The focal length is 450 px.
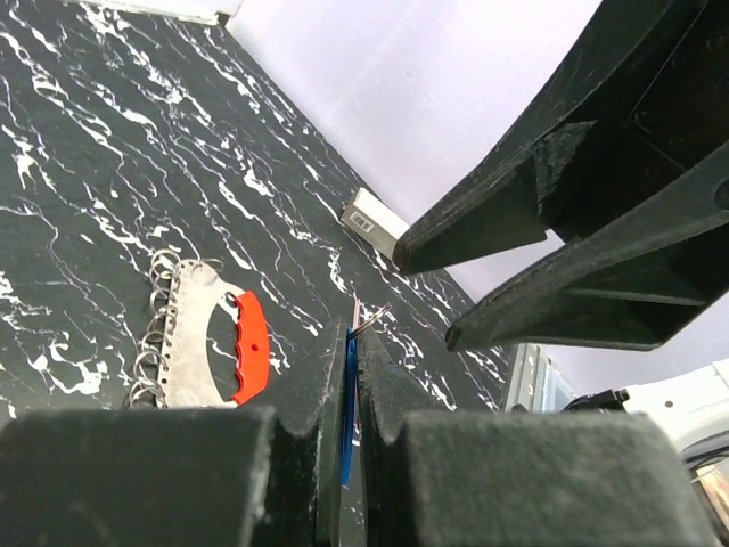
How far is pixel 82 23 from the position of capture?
493mm

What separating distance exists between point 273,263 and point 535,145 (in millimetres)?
357

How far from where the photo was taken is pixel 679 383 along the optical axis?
1.383ft

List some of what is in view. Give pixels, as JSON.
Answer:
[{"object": "key", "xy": [347, 382]}]

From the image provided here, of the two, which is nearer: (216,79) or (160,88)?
(160,88)

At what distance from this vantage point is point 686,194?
0.110 meters

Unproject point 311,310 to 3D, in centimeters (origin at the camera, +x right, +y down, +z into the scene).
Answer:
(-4.6, 3.5, 45.6)

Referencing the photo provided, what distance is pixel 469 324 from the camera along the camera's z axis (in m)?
0.132

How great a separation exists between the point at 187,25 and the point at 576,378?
33.11 inches

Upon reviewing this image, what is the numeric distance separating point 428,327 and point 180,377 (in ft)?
1.138

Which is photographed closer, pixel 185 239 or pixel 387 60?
pixel 185 239

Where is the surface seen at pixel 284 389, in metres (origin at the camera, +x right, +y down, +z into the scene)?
(-0.014, 0.022, 0.089)

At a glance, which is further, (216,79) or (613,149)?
(216,79)

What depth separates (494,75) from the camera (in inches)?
25.38

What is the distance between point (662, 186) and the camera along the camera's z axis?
0.147 m

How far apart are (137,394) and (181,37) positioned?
21.07 inches

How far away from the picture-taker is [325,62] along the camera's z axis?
735 millimetres

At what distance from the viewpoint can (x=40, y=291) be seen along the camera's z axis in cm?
29.3
